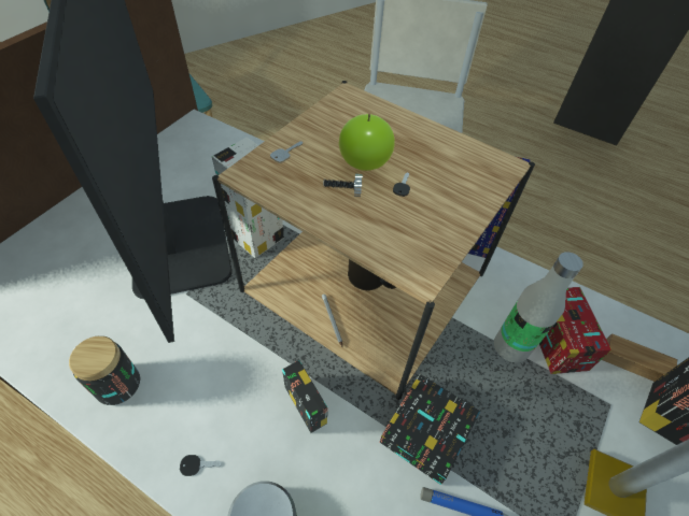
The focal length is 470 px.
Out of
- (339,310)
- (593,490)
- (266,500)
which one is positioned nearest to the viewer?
(266,500)

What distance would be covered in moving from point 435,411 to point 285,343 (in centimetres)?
25.6

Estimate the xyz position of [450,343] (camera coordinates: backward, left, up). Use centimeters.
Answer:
(-77.2, -17.5, -14.1)

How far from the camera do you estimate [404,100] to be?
202.3 cm

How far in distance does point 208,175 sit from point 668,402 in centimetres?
90.0

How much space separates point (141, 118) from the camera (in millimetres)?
708

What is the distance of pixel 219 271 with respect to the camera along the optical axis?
831 millimetres

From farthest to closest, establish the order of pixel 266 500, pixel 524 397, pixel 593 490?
1. pixel 524 397
2. pixel 593 490
3. pixel 266 500

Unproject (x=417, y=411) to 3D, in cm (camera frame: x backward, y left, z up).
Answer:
(-66.7, -10.4, -21.9)

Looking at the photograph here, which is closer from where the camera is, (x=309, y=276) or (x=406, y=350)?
(x=406, y=350)

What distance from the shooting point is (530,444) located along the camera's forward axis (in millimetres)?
677

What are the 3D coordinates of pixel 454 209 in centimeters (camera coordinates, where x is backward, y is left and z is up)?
(-59.3, -14.0, 6.2)

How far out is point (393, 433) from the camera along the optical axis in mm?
646

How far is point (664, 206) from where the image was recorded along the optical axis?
7.680 ft

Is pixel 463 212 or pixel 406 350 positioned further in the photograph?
pixel 406 350

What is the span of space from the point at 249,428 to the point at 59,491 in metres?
1.181

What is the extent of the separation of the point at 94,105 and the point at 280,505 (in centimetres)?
50.2

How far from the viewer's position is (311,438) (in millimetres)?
672

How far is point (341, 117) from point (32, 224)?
64.1 centimetres

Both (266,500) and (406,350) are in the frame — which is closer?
(266,500)

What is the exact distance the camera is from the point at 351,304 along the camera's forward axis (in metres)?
0.805

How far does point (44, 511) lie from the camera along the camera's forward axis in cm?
142.0

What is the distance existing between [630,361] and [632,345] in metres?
0.030
